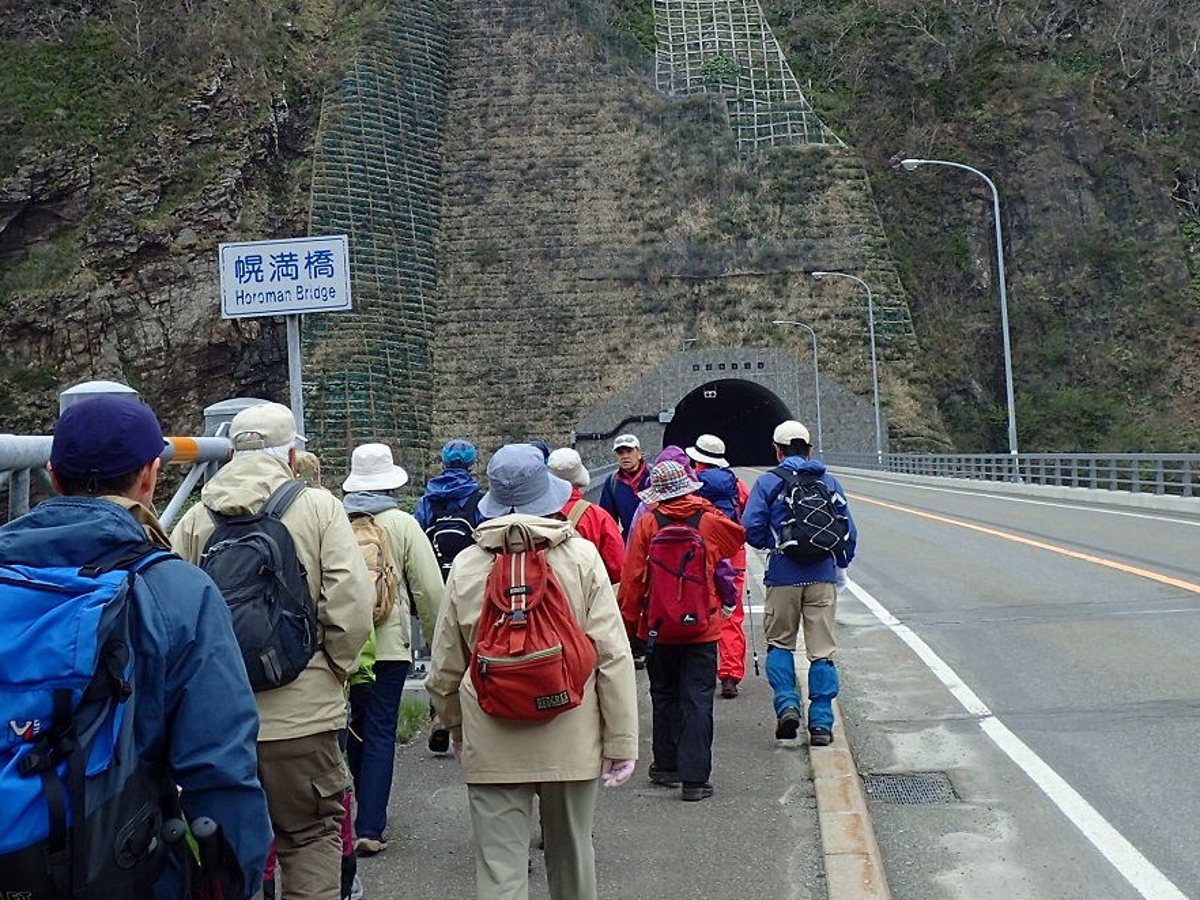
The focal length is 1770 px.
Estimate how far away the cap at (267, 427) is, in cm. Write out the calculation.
Endpoints: (230, 428), (296, 428)
Actual size ≈ 19.7 cm
Apparent size = 296 - 230 = 66 px
Distance = focal length · actual size / apparent size = 1770 · 19.7 / 66 = 528.3 cm
